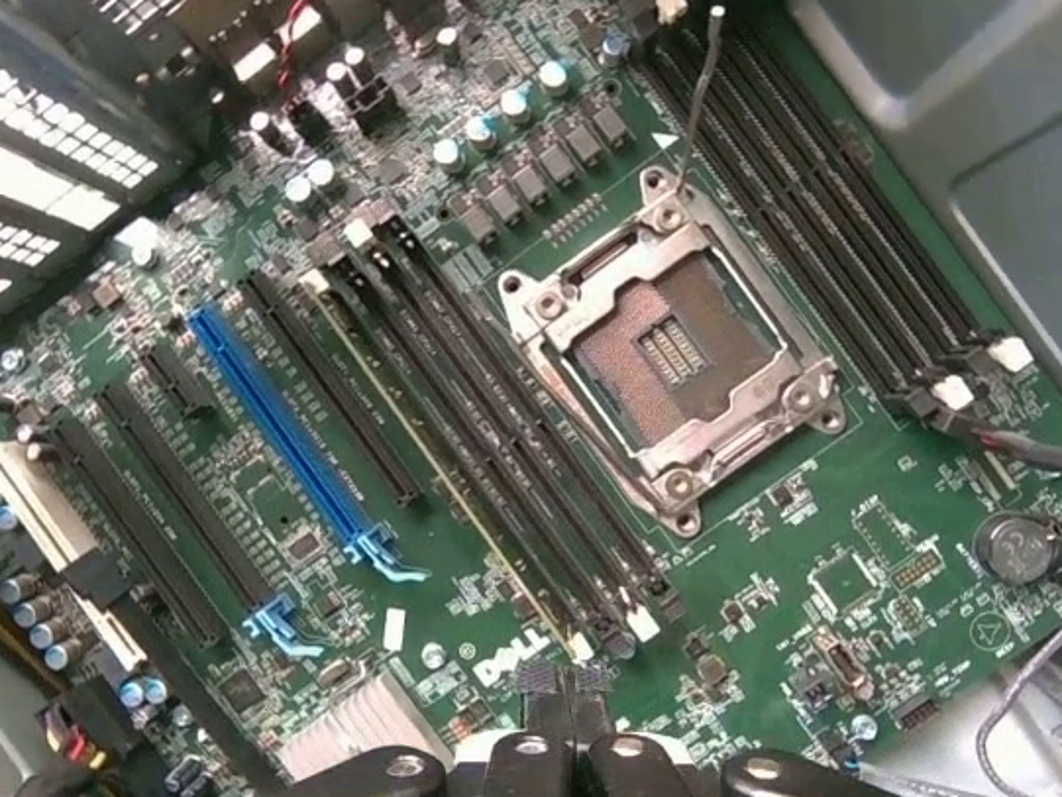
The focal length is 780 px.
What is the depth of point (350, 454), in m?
0.26
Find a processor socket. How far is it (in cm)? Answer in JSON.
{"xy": [664, 340], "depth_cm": 24.6}
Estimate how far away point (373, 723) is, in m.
0.25
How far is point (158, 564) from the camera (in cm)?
25.1
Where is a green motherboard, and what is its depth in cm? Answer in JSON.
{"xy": [835, 601], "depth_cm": 24.8}
